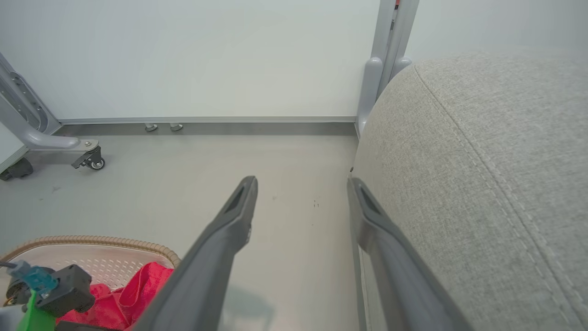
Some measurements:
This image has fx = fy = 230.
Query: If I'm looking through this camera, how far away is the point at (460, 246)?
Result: 12.8 cm
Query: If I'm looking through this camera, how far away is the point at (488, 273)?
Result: 11.2 cm
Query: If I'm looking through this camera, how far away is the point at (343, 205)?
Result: 50.0 cm
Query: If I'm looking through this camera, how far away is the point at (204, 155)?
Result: 62.9 cm
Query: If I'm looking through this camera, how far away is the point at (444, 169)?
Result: 15.9 cm
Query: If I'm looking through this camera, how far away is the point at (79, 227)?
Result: 47.9 cm
